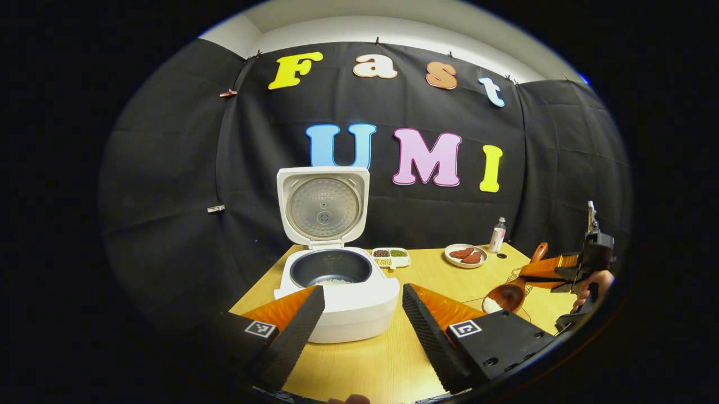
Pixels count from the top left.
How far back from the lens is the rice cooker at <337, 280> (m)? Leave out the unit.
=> 0.492
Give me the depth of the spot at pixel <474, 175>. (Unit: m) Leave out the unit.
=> 0.762
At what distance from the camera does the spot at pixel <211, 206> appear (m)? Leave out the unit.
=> 0.682
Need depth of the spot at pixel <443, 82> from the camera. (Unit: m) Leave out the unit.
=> 0.654
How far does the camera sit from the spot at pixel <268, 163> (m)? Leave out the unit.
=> 0.766
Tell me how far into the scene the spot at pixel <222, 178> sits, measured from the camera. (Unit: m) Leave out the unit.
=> 0.722
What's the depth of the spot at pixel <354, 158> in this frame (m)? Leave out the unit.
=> 0.784
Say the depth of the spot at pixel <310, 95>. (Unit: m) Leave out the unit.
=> 0.701
